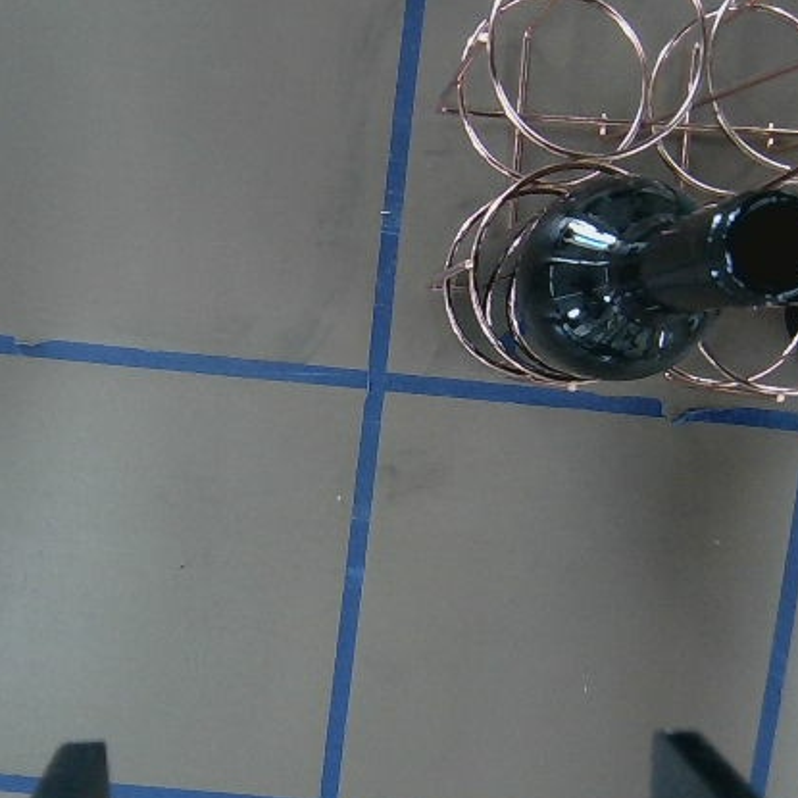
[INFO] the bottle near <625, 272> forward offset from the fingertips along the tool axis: 126 mm.
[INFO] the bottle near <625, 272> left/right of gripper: Right.
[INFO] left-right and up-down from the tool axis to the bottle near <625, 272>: 87 mm to the right / 96 mm up.
